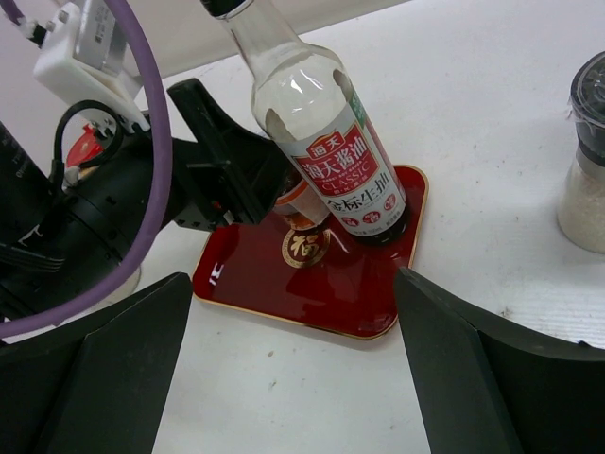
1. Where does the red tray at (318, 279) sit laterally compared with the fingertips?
Just about 1.9 centimeters to the right.
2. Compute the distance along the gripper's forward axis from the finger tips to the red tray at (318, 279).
Estimated 11.2 centimeters.
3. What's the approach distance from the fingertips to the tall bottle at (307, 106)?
11.2 centimeters or so.
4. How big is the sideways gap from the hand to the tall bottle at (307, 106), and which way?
About 0.8 centimeters to the right, I think.
